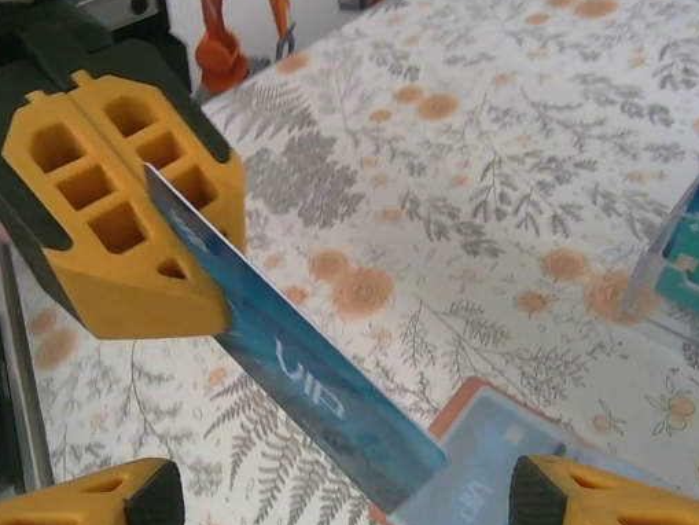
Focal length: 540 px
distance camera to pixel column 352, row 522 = 298 millimeters.
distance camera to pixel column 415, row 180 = 467 millimeters.
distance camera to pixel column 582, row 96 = 479 millimeters.
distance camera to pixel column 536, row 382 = 324 millimeters.
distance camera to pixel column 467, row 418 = 310 millimeters.
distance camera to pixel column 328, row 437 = 127 millimeters.
